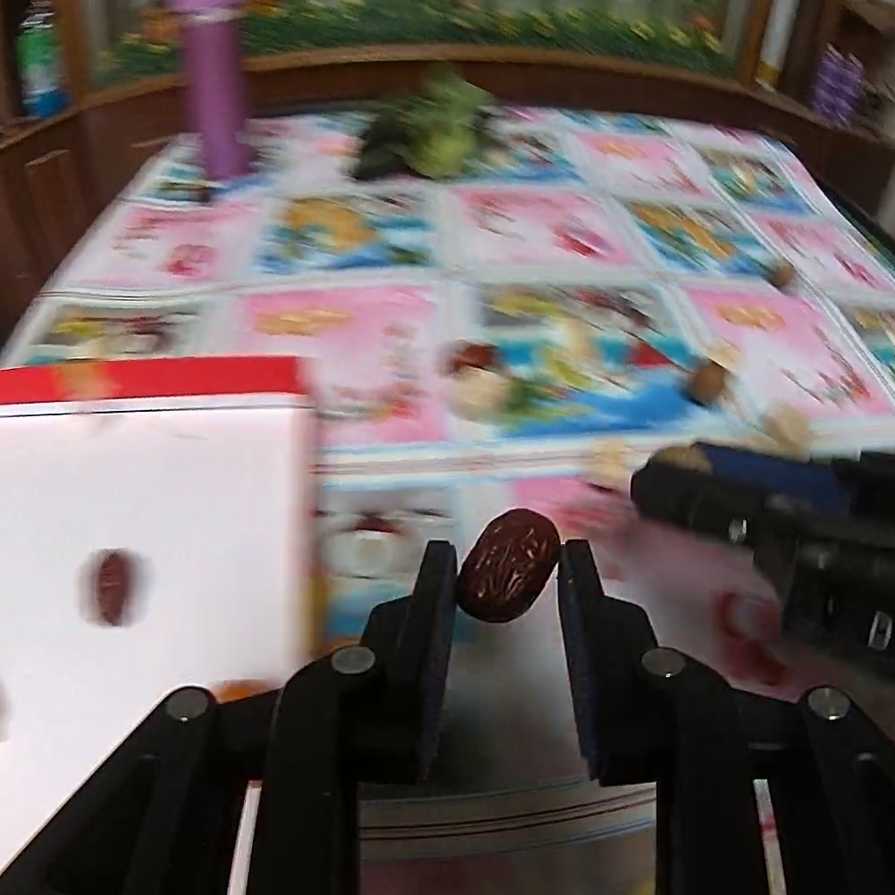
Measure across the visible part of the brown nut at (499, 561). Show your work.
Actual size ≈ 1.7 cm
Endpoints: (473, 546), (543, 587)
Size in pixels = √((543 - 473)² + (587 - 546)²) = 81 px
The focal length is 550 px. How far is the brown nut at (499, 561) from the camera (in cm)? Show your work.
Distance = focal length · actual size / size in pixels = 550 · 1.7 / 81 = 11.5 cm
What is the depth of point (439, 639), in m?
0.088
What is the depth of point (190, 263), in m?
0.334
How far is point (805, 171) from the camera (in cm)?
58.9
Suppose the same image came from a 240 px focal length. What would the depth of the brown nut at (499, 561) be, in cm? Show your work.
Distance = focal length · actual size / size in pixels = 240 · 1.7 / 81 = 5.0 cm
